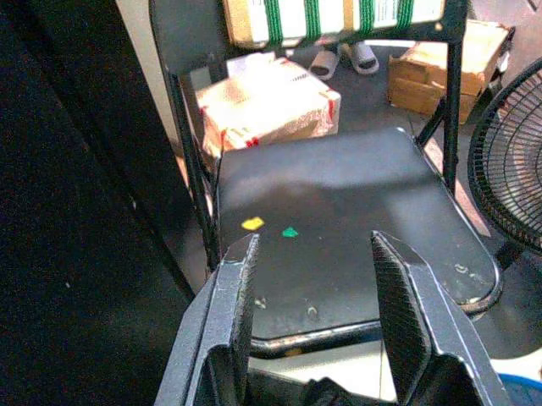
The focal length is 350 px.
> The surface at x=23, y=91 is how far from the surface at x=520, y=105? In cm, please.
about 58 cm
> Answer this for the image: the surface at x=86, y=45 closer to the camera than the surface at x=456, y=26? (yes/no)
yes
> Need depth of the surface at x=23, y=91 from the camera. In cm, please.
about 24 cm
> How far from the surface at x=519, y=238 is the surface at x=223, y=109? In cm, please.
about 74 cm
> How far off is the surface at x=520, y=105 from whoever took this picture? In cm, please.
about 49 cm
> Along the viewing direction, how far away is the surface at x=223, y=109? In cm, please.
about 95 cm
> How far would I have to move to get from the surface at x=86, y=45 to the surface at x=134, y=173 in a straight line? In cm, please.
about 14 cm
